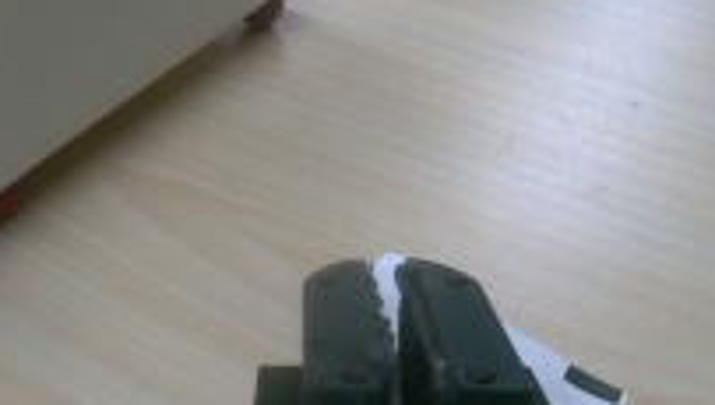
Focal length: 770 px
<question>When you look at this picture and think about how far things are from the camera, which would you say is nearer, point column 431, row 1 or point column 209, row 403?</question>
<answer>point column 209, row 403</answer>
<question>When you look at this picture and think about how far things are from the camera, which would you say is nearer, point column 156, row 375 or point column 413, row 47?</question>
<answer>point column 156, row 375</answer>
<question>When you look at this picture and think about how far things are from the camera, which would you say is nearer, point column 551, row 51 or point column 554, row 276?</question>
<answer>point column 554, row 276</answer>
